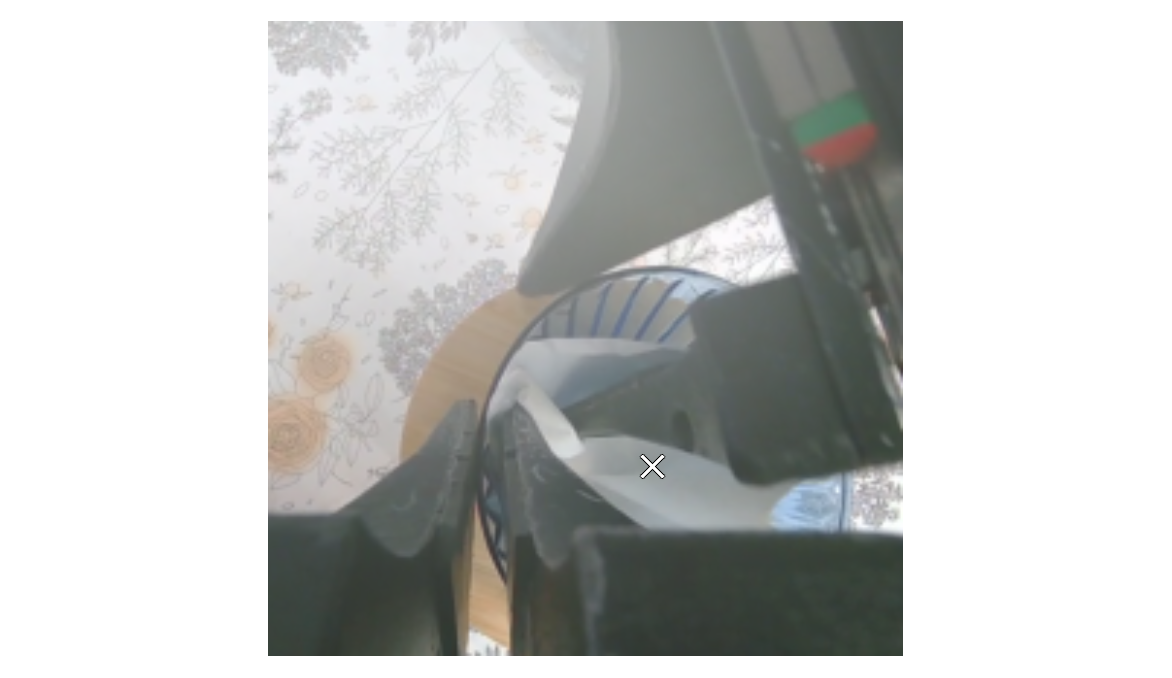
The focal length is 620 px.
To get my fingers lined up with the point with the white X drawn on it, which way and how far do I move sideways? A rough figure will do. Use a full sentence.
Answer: Lining my fingers up with the point with the white X drawn on it takes a sideways move of 0.04 meters right.
